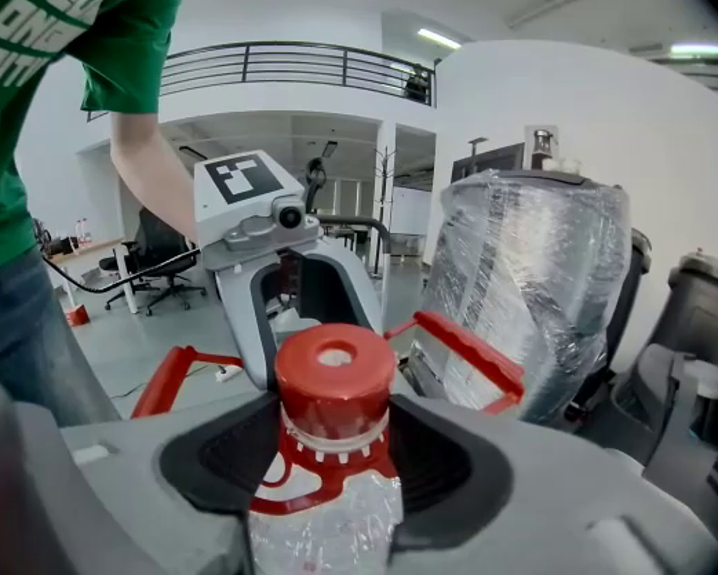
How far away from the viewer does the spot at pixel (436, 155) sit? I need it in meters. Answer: 2.75 m
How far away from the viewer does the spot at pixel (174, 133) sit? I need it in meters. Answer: 1.99 m
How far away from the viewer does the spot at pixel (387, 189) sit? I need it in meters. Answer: 2.47 m
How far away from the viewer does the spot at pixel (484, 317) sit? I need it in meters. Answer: 0.57 m
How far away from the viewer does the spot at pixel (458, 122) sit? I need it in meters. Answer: 2.25 m
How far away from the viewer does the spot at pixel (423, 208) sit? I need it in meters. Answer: 3.47 m
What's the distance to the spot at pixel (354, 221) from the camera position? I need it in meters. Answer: 0.72 m
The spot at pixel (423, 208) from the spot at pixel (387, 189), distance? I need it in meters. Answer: 1.26 m
